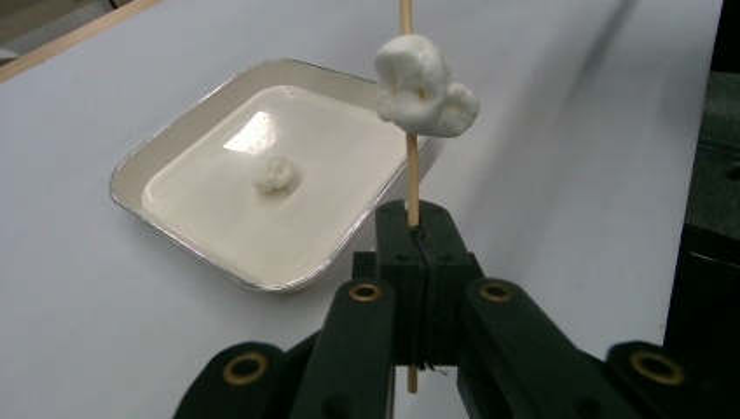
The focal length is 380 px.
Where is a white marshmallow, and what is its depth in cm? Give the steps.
Location: (276, 177)
Opposite edges: (253, 176), (295, 173)
Size in the image = sqrt((295 - 253)^2 + (176 - 173)^2) = 42 px
Real size: about 2.3 cm
Distance = focal length * real size / size in the image = 380 * 2.3 / 42 = 20.8 cm
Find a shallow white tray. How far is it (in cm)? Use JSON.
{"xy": [292, 110], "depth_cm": 26.3}
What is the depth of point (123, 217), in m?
0.220
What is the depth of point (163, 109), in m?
0.284
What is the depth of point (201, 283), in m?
0.187
